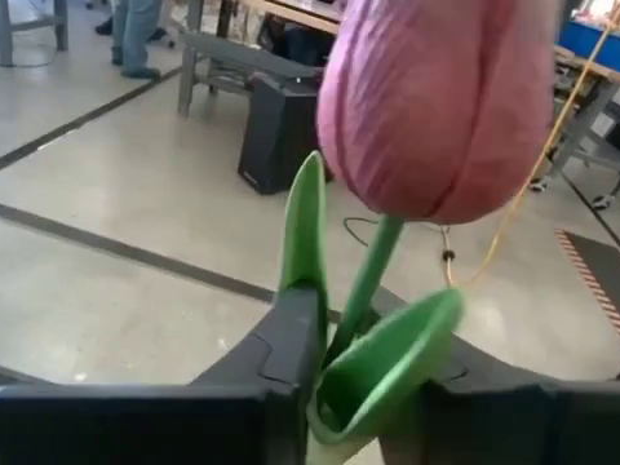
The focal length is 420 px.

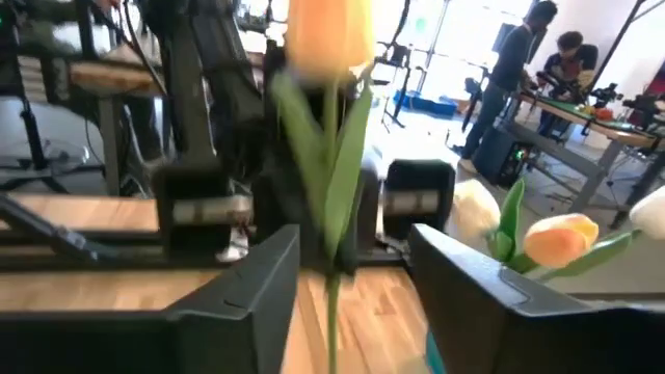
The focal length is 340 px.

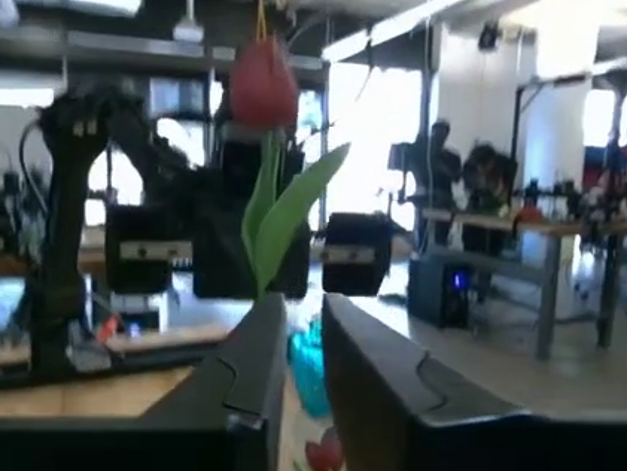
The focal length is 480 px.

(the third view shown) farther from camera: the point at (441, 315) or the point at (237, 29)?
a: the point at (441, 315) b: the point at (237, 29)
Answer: b
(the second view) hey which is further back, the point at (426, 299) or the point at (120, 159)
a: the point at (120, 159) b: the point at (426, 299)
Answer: a
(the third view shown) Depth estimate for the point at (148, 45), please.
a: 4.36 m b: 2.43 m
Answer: a
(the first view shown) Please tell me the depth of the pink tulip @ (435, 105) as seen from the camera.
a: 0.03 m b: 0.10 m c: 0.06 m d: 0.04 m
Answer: c
